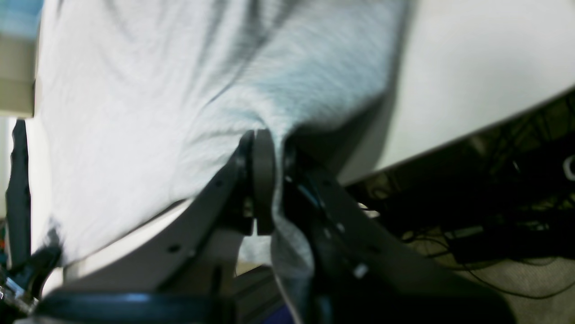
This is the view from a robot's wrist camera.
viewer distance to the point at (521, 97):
9.5 centimeters
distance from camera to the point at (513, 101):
9.6 centimeters
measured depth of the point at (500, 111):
9.8 centimeters
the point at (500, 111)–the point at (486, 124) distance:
0.7 centimeters
